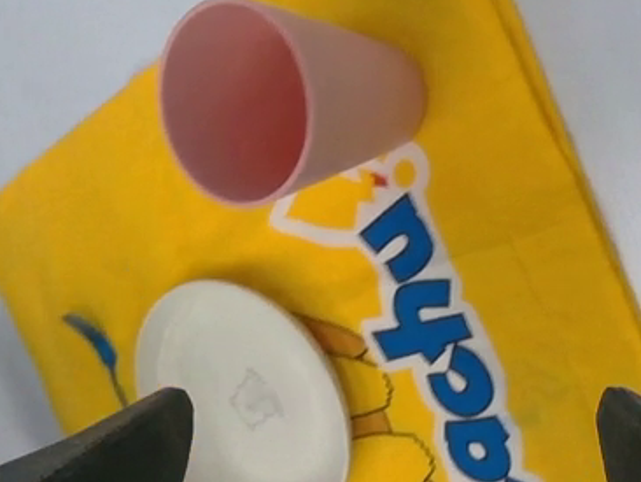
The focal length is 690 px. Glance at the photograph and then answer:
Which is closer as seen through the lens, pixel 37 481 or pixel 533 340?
pixel 37 481

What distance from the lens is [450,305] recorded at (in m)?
0.405

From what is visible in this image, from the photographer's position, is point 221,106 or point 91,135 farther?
point 91,135

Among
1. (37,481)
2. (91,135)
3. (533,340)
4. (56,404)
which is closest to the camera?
(37,481)

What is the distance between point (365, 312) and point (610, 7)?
0.226 meters

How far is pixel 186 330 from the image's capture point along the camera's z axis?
0.532 meters

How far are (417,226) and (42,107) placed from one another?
0.343 m

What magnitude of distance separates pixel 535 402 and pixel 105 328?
0.376 metres

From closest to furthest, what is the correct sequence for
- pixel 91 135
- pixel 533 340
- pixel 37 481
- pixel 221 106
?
pixel 37 481 < pixel 221 106 < pixel 533 340 < pixel 91 135

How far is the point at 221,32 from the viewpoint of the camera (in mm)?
323

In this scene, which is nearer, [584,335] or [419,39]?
[584,335]

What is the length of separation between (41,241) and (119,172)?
130mm

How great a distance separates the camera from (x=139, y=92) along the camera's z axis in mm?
520

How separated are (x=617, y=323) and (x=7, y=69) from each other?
20.24 inches

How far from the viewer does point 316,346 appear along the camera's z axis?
0.445 metres

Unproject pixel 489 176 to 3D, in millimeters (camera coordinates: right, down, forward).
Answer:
(93, -36, 375)

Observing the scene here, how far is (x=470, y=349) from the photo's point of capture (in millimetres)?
404

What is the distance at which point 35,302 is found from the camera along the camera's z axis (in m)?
0.655

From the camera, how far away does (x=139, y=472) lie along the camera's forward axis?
12.2 centimetres

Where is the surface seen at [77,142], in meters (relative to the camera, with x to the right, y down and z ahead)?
(-0.187, -0.075, 0.572)

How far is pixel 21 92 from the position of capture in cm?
59.9

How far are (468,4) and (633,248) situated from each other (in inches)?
6.05

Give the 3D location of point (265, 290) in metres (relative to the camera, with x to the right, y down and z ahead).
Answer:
(-0.037, 0.035, 0.488)
